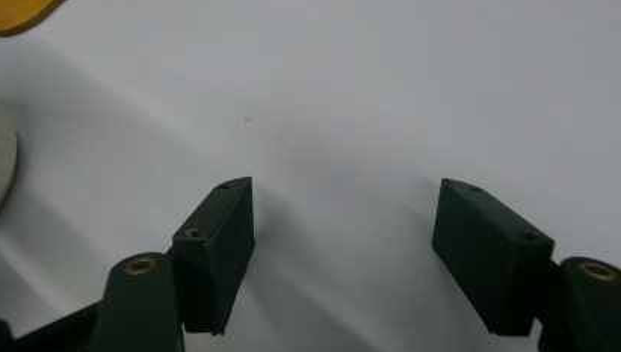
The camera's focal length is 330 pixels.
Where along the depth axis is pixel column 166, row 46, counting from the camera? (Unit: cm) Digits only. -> 14.6
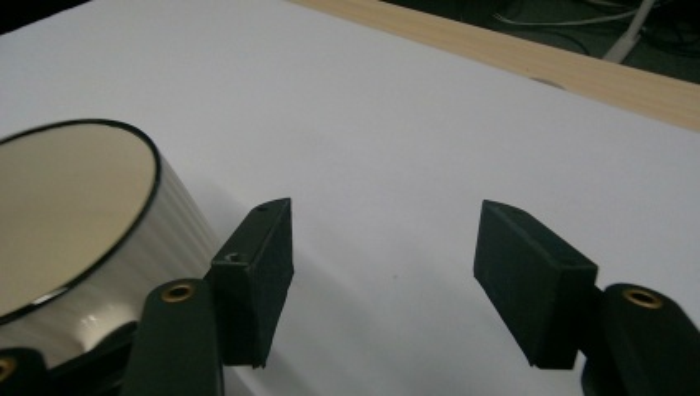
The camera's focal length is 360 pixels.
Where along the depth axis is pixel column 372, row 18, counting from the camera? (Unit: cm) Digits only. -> 43.7
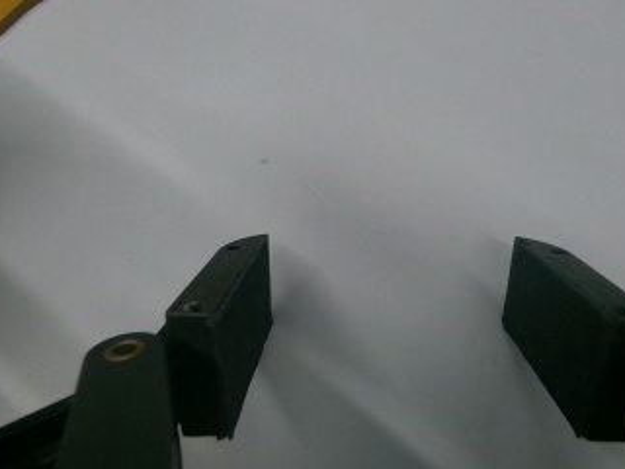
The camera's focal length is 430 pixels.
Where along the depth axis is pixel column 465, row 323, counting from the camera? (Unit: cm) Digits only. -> 10.1
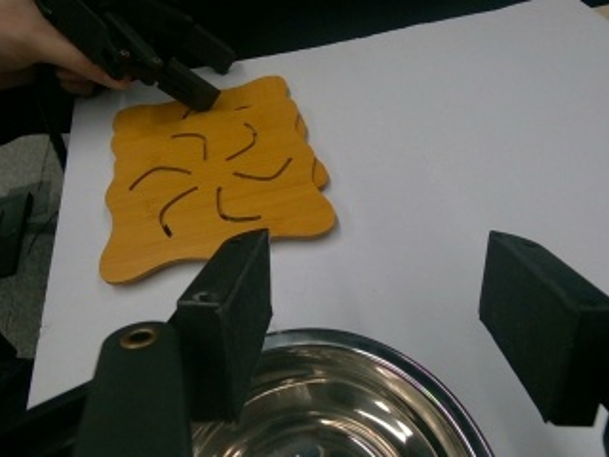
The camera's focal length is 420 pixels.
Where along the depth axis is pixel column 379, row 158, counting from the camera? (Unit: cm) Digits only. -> 29.3
